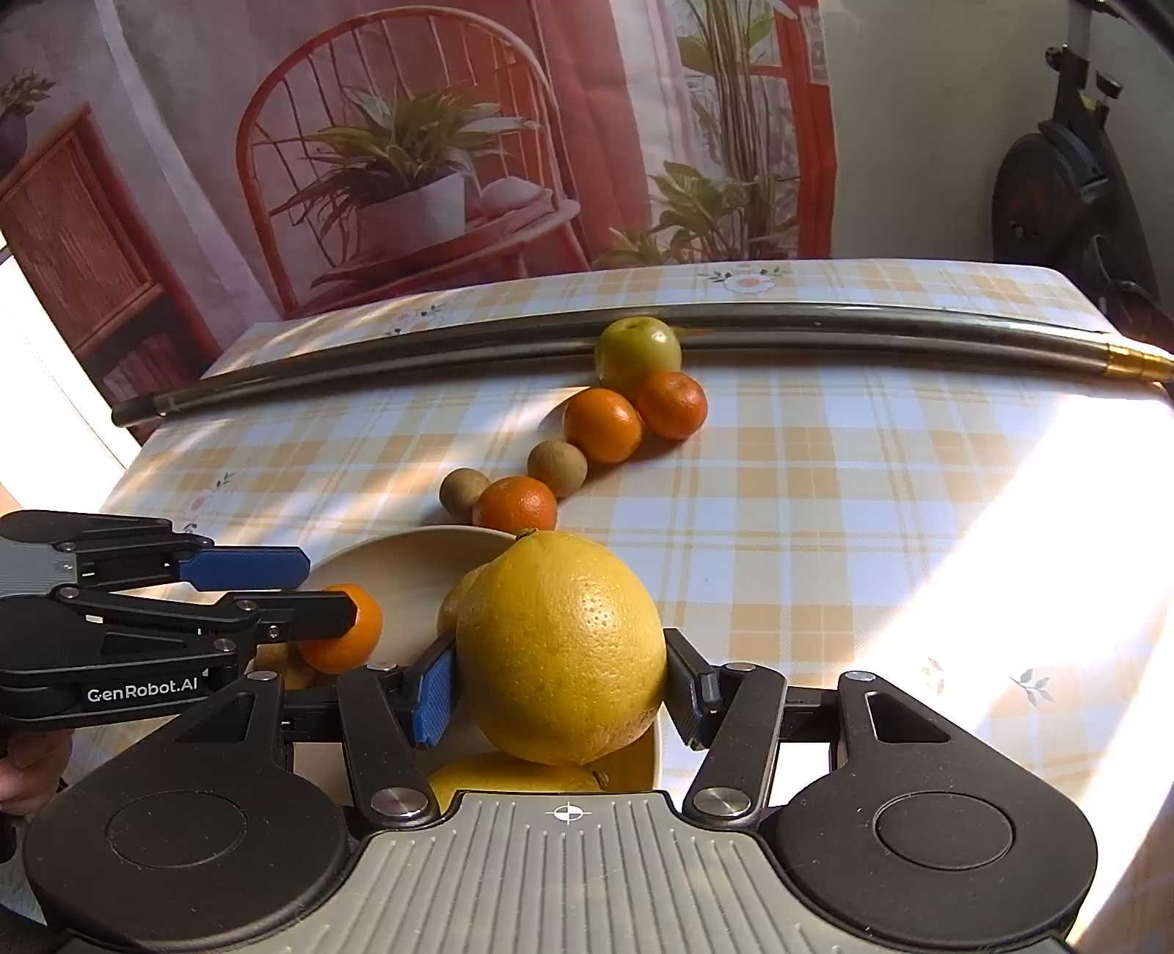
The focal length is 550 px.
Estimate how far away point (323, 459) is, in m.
0.342
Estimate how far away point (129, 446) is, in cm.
101.5
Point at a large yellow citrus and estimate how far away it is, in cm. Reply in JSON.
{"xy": [562, 646], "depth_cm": 11.0}
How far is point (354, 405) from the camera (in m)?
0.376
